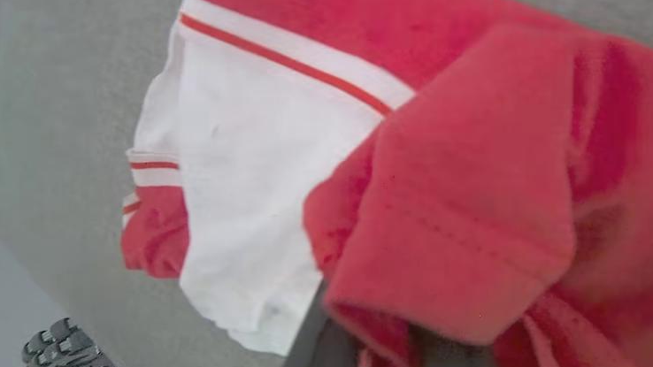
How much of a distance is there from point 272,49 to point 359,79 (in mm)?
38

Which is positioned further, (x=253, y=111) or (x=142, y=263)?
(x=142, y=263)

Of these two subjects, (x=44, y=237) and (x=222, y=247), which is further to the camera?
(x=44, y=237)

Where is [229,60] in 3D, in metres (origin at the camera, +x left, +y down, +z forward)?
(0.038, -0.048, 0.174)

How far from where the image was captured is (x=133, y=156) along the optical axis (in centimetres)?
21.2

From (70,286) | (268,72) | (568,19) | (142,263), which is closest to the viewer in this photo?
(568,19)

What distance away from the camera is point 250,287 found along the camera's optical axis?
0.593ft

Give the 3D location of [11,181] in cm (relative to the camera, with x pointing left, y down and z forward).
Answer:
(19.7, -0.2, 29.8)

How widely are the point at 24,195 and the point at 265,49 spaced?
21.1 cm

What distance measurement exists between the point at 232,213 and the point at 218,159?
0.88 inches

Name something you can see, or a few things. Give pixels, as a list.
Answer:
- garment (487, 193)

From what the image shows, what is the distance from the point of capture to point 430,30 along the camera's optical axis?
144 millimetres

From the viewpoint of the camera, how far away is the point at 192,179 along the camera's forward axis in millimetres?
189

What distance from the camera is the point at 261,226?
175 millimetres

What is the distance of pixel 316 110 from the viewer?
0.530 ft

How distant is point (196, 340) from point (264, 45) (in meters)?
0.141

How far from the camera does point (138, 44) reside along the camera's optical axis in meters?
0.229

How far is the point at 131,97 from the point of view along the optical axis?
231 millimetres
